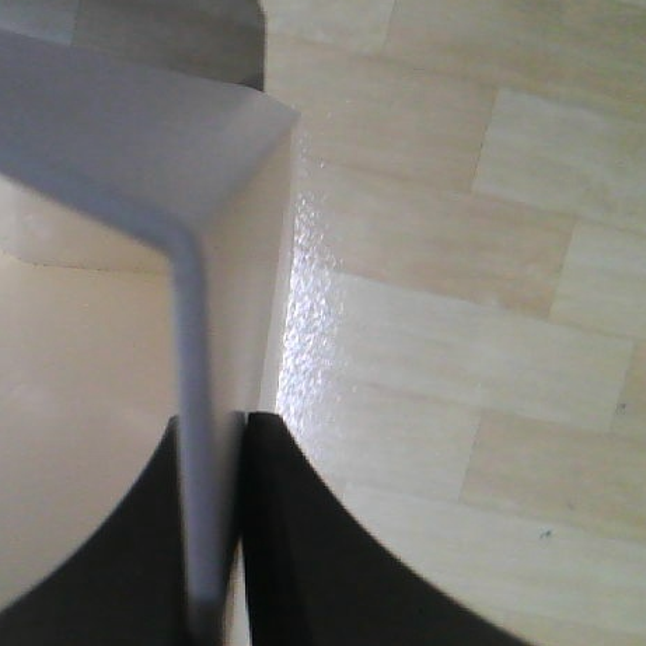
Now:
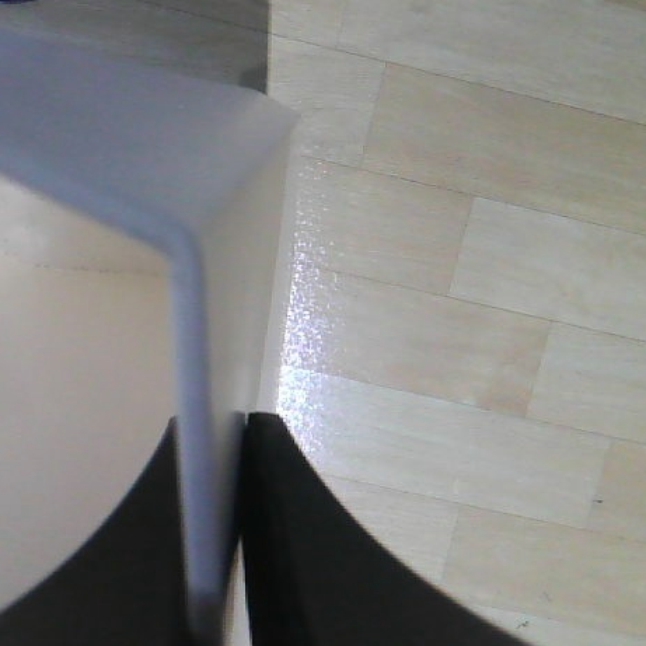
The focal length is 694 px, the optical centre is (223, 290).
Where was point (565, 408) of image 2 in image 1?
[589, 309]
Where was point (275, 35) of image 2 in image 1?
out of view
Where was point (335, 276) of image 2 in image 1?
[355, 172]
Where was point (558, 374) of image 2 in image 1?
[583, 274]
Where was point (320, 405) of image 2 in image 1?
[339, 305]
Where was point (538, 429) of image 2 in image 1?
[562, 331]
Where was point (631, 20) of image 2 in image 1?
out of view
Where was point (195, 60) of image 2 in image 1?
out of view
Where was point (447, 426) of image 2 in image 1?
[469, 328]
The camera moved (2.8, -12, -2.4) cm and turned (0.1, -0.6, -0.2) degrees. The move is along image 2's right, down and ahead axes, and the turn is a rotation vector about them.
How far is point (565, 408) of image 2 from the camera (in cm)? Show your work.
Match in image 1: (589, 309)
Lens distortion: small
Without the rotation = (589, 309) rotated by (-0.1, 0.6, 0.2) degrees = (598, 312)
Parallax in y = 312 − 408 = -96 px
Pixels from centre = 312 − 290 = 22 px
Depth = (focal length × move down − pixels from centre × move ahead) ÷ parallax = (694 × (-12) − 22 × (-2.4)) ÷ (-96) = (-8328 − (-52.8)) ÷ (-96) = -8275.2 ÷ (-96) = 86.2 cm
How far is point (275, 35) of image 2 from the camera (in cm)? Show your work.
Match in image 1: out of view, so can't triangulate
Depth ≈ 80.5 cm
